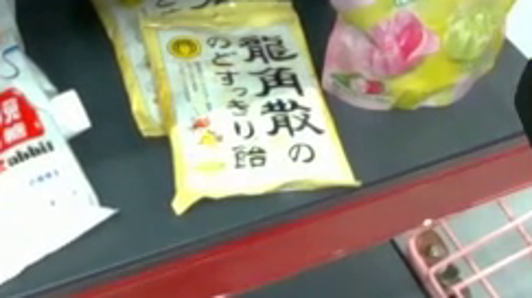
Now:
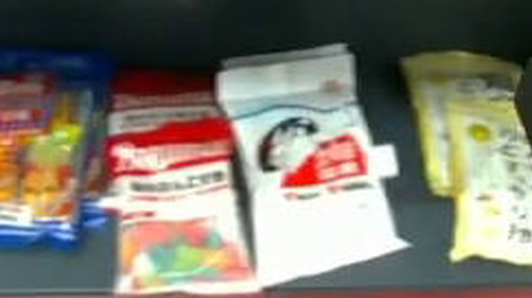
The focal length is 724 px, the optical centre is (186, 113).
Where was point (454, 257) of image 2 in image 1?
[178, 208]
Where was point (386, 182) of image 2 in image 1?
[73, 139]
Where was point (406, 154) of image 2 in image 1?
[98, 97]
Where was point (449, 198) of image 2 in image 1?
[163, 137]
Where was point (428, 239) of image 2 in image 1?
[140, 196]
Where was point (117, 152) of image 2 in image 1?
out of view
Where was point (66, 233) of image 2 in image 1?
out of view
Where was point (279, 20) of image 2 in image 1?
out of view
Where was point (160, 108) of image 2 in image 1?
out of view
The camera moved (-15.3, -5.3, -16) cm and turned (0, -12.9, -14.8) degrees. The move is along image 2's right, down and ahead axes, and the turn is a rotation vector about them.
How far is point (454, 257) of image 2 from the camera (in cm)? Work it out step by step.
In image 1: (178, 208)
Lens distortion: small
Corrected for the turn = (178, 208) rotated by (0, 12.9, 14.8) degrees = (317, 226)
Shift in x = 317 - 454 = -137 px
Pixels from centre = 317 - 186 = 131 px
Depth = (focal length * move right - pixels from centre * move ahead) / shift = (724 * (-15.3) - 131 * (-16)) / (-137) = (-11077.2 - (-2096)) / (-137) = -8981.2 / (-137) = 65.6 cm
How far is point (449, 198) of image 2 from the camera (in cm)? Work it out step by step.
In image 1: (163, 137)
Lens distortion: small
Corrected for the turn = (163, 137) rotated by (0, 12.9, 14.8) degrees = (320, 152)
Shift in x = 320 - 449 = -129 px
Pixels from centre = 320 - 186 = 134 px
Depth = (focal length * move right - pixels from centre * move ahead) / shift = (724 * (-15.3) - 134 * (-16)) / (-129) = (-11077.2 - (-2144)) / (-129) = -8933.2 / (-129) = 69.2 cm
